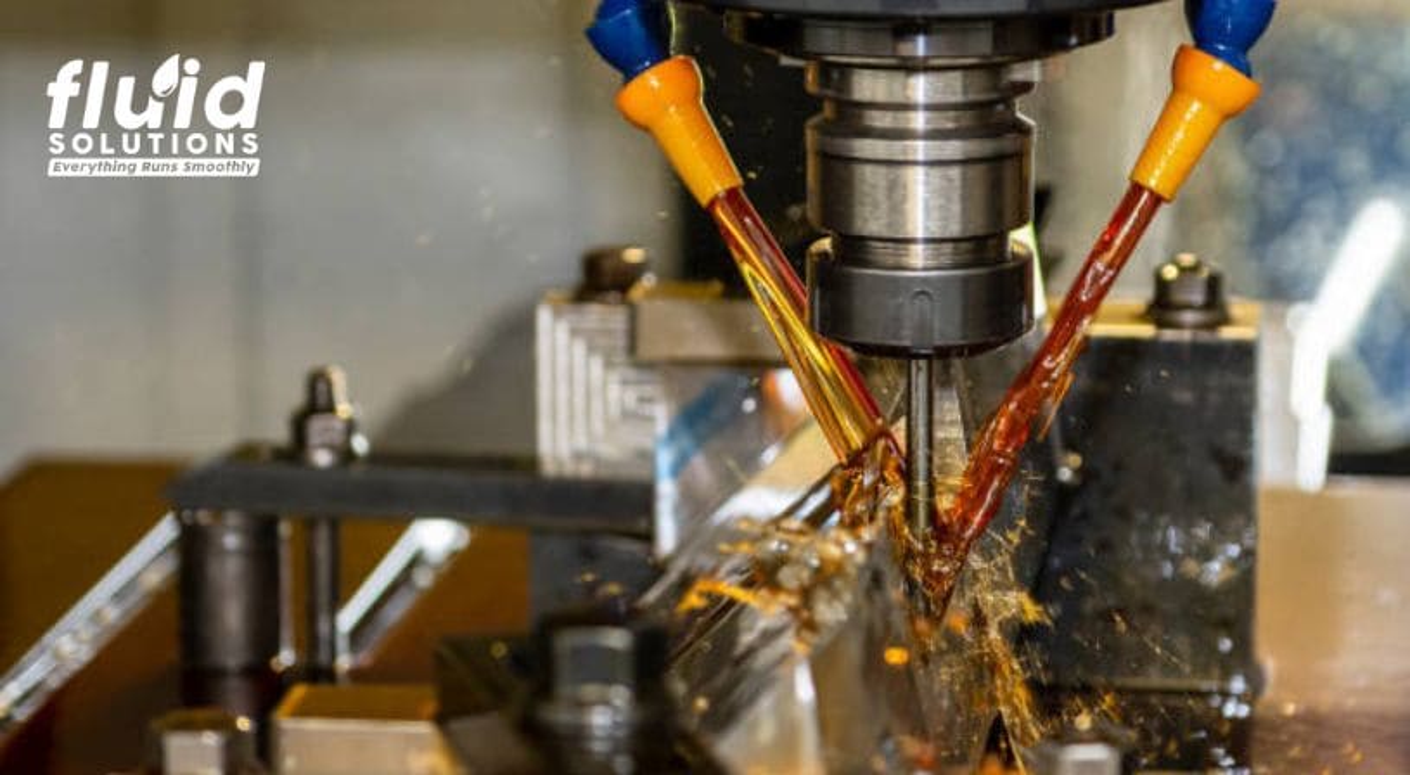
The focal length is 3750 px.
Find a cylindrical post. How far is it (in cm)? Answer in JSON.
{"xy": [322, 533], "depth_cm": 109.0}
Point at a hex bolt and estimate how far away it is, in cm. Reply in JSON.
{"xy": [599, 673], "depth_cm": 72.1}
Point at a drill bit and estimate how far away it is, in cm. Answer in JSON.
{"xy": [919, 445], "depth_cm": 85.4}
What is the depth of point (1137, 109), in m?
0.998
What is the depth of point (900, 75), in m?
0.802
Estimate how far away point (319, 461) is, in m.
1.079
